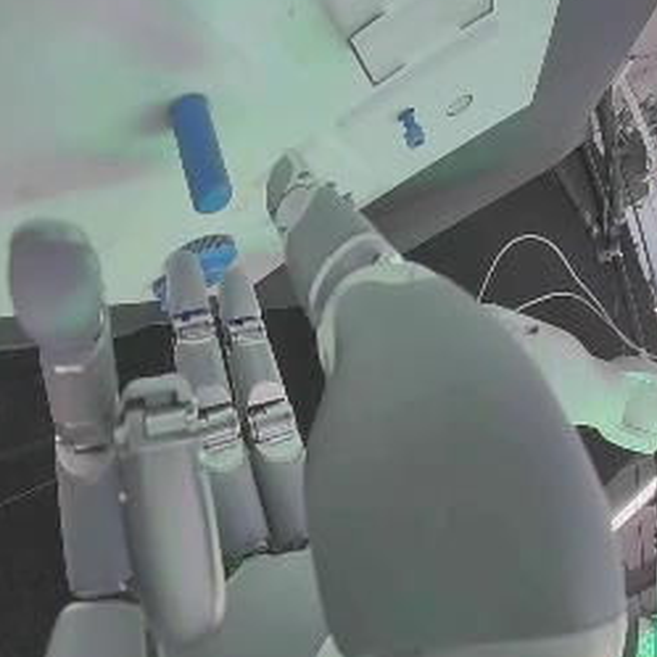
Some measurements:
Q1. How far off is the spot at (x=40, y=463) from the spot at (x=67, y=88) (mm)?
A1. Around 729 millimeters.

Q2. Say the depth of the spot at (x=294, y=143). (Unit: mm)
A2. Around 208 millimeters.

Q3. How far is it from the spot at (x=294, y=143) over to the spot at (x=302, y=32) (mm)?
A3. Around 75 millimeters.

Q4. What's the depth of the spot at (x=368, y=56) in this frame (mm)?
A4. Around 138 millimeters.

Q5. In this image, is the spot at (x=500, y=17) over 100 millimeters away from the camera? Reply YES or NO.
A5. YES.

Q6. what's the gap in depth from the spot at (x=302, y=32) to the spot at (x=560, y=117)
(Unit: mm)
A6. Around 232 millimeters.

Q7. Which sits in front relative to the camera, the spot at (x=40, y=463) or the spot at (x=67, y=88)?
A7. The spot at (x=67, y=88).

